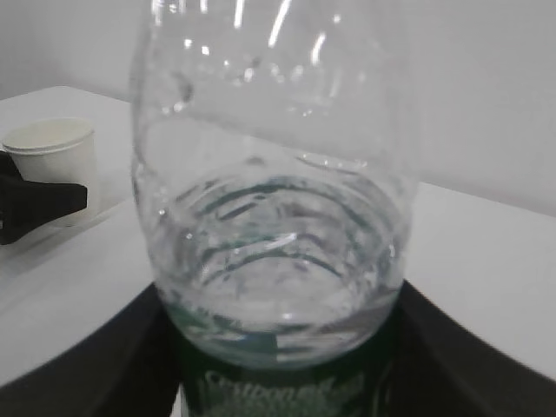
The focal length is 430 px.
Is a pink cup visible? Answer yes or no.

No

